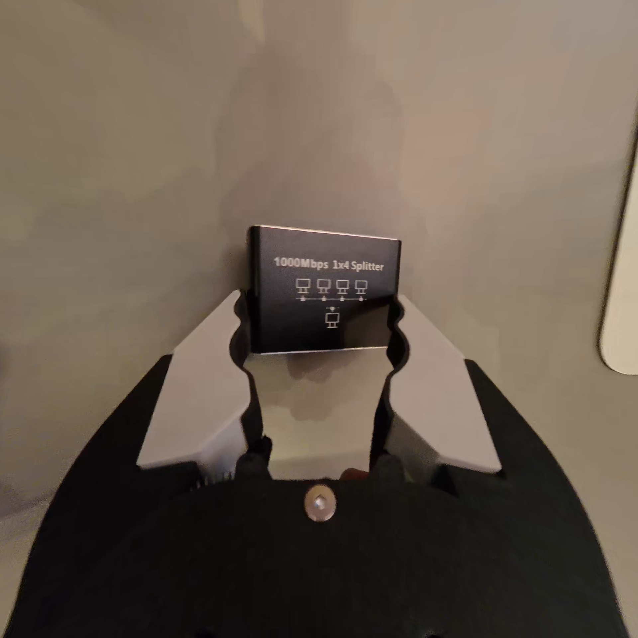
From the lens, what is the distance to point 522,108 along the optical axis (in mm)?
174

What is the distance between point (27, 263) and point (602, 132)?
0.372 metres

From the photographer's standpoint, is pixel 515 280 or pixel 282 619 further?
pixel 515 280

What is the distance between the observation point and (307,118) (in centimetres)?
15.9

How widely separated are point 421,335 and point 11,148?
0.747ft

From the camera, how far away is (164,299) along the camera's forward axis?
6.45 inches

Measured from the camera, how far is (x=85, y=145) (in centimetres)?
14.7

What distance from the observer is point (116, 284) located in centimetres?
15.9

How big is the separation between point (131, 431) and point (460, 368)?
0.093m

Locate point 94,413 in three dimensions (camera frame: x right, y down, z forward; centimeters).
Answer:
(-14.1, 6.0, 16.8)

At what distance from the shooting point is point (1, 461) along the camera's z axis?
0.540 feet

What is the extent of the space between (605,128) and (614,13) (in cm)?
6.8

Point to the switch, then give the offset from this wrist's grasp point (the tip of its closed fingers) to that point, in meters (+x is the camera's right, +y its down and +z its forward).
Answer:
(324, 286), offset (0.002, -0.001, -0.020)

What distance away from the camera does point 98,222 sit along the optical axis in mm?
153

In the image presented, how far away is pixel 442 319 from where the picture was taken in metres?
0.188

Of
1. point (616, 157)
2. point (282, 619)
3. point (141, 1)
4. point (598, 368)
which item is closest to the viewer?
point (282, 619)

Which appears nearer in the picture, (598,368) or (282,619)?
(282,619)

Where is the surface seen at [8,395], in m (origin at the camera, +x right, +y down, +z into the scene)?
(-0.185, 0.046, 0.160)
